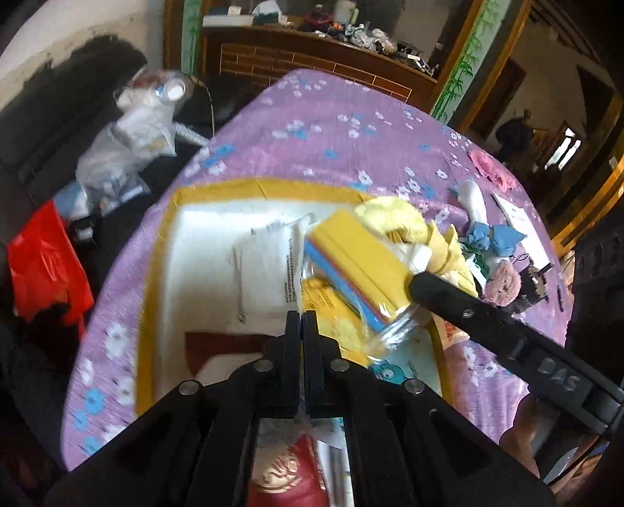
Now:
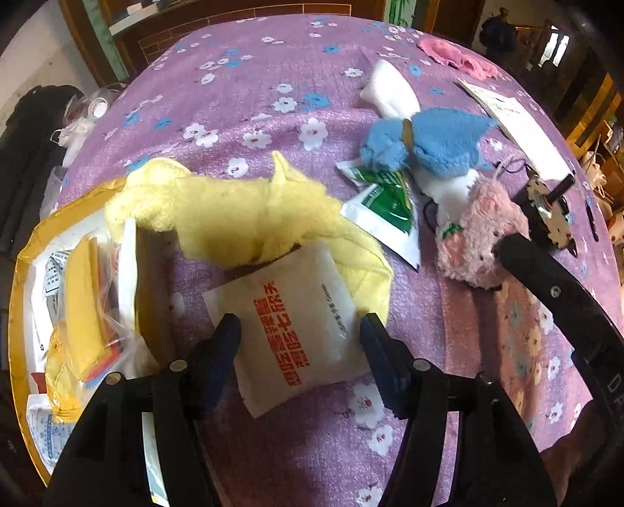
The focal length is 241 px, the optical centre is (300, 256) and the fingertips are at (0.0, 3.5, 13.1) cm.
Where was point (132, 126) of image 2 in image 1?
[302, 141]
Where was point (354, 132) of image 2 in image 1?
[460, 222]
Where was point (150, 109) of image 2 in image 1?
[313, 134]
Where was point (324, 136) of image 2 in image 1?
[444, 219]
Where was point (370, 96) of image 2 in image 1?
[466, 204]
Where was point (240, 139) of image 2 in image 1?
[416, 205]
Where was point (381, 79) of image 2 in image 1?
[474, 196]
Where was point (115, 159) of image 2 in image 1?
[291, 160]
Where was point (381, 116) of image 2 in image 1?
[469, 217]
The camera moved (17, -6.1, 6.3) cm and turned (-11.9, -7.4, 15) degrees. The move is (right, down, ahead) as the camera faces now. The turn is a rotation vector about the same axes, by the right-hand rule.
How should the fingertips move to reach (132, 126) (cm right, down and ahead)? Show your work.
Same point in image 1: (302, 141)
Lens distortion: too large to triangulate
Depth by eye ~ 18.2 cm
Right of the camera ~ -17.9 cm
Down from the camera ~ -13.9 cm
From the fingertips = (right, down, depth) - fingertips = (-17.9, -13.9, 18.2) - (0.0, 3.5, 13.1) = (-17.9, -17.4, 5.1) cm
Between the fingers? no
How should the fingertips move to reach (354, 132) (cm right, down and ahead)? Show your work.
Same point in image 1: (460, 222)
Lens distortion: too large to triangulate
Depth by eye ~ 15.1 cm
Right of the camera ~ 3.8 cm
Down from the camera ~ -8.8 cm
From the fingertips = (right, down, depth) - fingertips = (3.8, -8.8, 15.1) - (0.0, 3.5, 13.1) = (3.8, -12.3, 2.0) cm
Between the fingers? no
